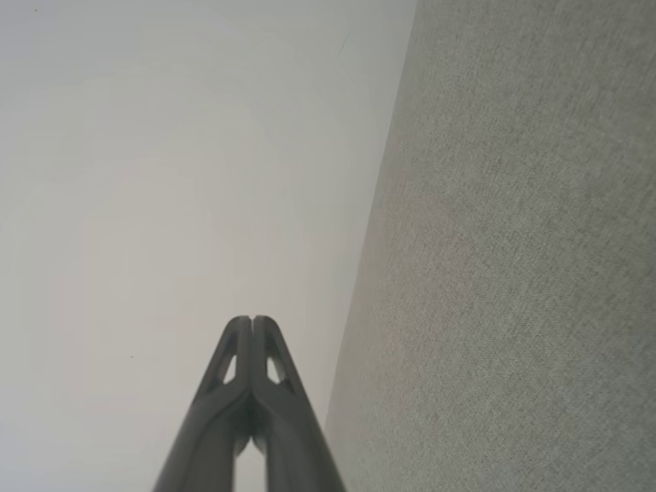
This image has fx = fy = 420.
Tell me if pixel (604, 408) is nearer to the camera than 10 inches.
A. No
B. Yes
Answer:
B
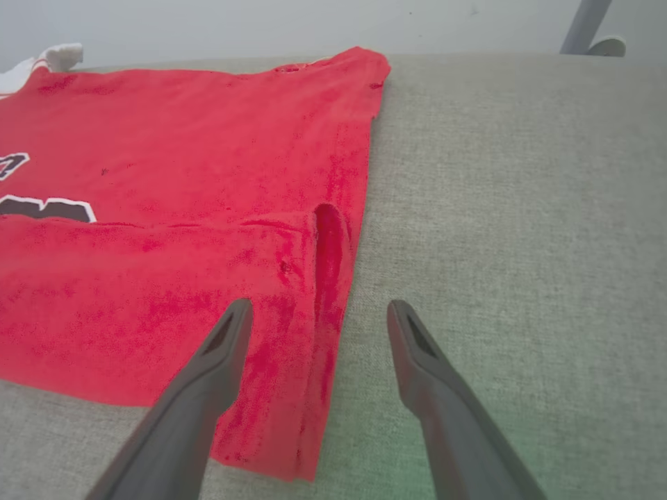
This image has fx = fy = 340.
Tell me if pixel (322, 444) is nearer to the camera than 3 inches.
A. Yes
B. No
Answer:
B
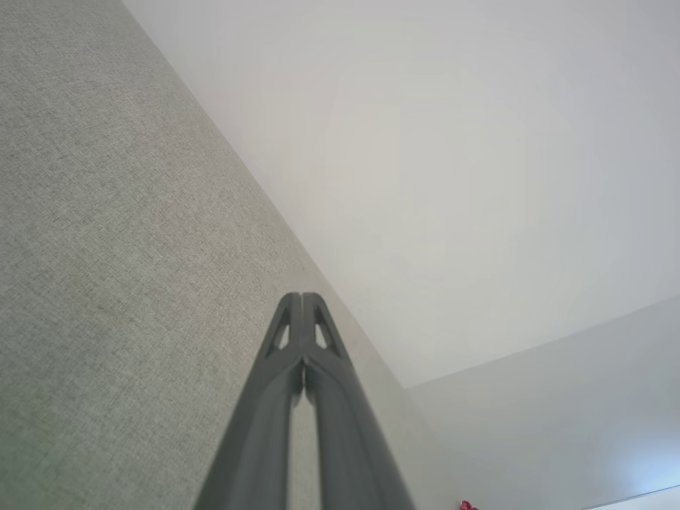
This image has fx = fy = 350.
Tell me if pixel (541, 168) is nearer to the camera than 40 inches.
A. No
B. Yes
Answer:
B
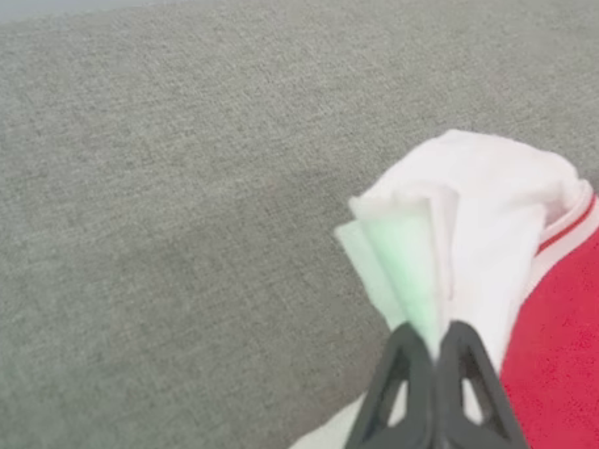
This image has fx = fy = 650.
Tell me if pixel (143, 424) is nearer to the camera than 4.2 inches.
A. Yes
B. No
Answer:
B
